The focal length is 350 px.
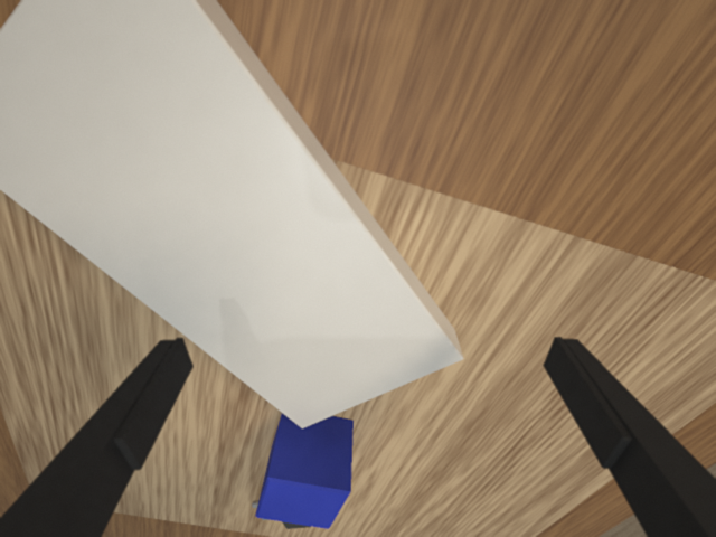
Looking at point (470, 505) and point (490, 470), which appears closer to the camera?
point (490, 470)

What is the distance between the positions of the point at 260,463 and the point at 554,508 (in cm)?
21.4

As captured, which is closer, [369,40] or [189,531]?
[369,40]

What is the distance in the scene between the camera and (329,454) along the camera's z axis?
0.595 feet

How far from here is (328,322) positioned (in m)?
0.138

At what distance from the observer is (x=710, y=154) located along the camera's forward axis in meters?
0.121

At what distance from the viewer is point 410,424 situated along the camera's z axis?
0.673ft

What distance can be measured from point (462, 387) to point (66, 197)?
7.41 inches

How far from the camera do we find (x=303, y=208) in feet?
0.371

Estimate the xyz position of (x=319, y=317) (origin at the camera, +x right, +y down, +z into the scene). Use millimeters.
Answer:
(-15, 19, 137)

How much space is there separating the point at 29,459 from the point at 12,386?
0.256 feet

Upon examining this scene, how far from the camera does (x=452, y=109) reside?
11.5cm

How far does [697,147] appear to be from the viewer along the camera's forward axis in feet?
0.394

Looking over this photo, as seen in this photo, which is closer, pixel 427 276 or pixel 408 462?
pixel 427 276

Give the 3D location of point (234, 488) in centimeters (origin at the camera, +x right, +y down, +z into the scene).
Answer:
(-8.8, 15.6, 24.8)

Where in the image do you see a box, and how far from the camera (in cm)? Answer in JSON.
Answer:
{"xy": [209, 199], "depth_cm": 11.2}

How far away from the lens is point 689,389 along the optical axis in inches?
7.27

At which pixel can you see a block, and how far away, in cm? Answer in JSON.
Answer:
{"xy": [308, 472], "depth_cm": 17.1}

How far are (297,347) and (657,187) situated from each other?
0.150m
